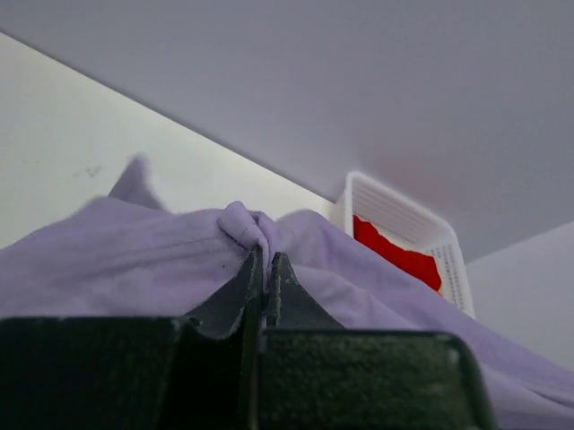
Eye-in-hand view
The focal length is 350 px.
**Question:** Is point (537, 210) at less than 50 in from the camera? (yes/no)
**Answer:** yes

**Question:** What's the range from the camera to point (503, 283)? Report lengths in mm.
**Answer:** 878 mm

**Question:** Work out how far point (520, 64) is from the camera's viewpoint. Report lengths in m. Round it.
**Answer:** 0.52 m

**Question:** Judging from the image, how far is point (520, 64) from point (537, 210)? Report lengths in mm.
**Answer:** 402 mm

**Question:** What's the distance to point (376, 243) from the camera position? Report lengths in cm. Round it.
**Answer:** 73 cm

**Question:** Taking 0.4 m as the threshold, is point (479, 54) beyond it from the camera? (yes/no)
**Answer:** yes

